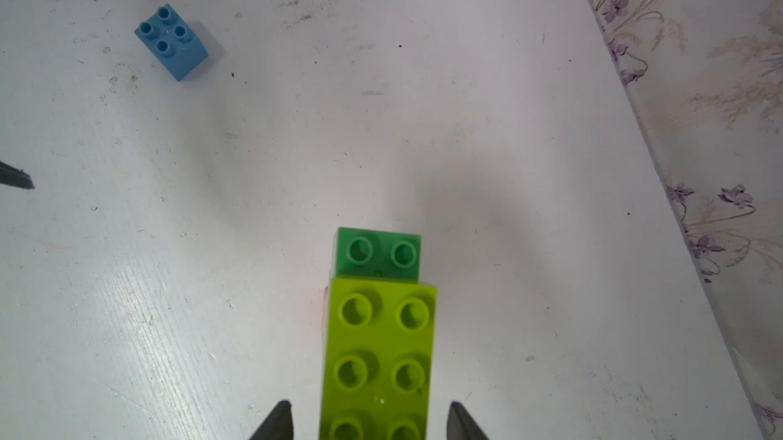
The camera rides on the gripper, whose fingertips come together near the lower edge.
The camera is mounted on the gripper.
Prompt: How far in front of the tool tip does the small blue lego brick @ (171, 42) sit along the gripper's pointing direction, ignoring sideways offset? [cm] Answer in JSON.
Response: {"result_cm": 19.3}

Prompt: Looking at this frame, how far are the fingertips from the lime brick @ (377, 382)? [cm] Answer in JSON.
Response: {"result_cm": 1.8}

Prompt: Is the small blue lego brick @ (171, 42) further left than the gripper is? Answer in JSON.
Response: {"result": true}

